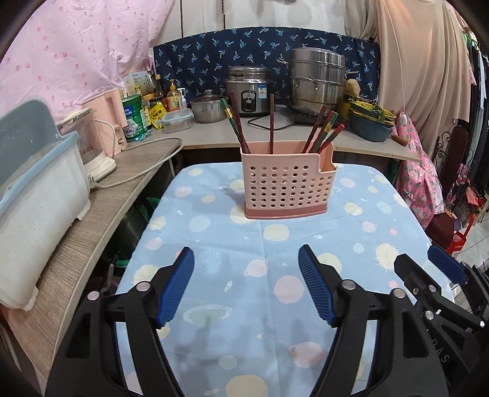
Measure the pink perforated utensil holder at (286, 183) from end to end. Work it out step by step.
Real size: about 15.8 cm
Opposite edges: (287, 141), (290, 217)
Size in the image = sqrt((290 - 287)^2 + (217 - 141)^2) = 76 px
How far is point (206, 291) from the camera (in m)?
0.268
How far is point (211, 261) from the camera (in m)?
0.312
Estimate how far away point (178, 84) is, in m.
1.020
